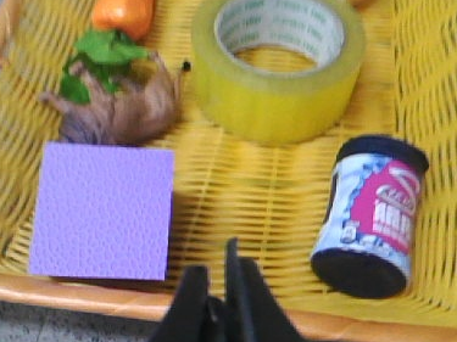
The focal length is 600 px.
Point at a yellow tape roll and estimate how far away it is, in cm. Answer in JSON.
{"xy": [261, 105], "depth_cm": 35.3}
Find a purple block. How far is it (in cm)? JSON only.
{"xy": [101, 223], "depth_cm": 26.8}
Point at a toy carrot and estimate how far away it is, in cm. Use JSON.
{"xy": [123, 7], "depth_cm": 40.4}
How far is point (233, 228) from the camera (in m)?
0.341
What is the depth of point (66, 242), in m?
0.264
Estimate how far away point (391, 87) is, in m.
0.415
